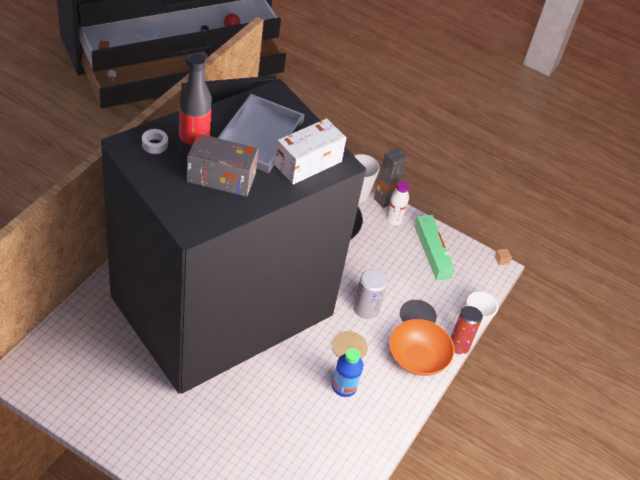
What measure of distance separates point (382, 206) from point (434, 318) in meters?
0.376

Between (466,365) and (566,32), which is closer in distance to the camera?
(466,365)

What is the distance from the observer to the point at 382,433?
2.211 m

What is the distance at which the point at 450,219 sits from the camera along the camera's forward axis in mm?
3558

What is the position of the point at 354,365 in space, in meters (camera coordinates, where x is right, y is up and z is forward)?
(0.076, -0.277, 2.185)

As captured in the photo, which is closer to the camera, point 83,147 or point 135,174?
point 135,174

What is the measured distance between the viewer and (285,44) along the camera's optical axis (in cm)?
408.3

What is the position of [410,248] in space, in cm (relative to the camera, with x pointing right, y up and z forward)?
(23.5, -2.2, 257.5)

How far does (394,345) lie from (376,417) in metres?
0.192

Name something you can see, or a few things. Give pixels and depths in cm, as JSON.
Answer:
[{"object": "can", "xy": [370, 294], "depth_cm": 233.0}]

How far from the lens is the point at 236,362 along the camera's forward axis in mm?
2267

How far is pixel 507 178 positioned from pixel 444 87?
0.529m

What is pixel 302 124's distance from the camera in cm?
208.9

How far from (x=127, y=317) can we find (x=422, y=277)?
2.439 feet

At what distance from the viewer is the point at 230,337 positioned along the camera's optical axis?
216.7 cm

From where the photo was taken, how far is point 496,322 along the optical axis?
328.2 cm

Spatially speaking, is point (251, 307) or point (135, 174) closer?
point (135, 174)

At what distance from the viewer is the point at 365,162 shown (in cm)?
263.3
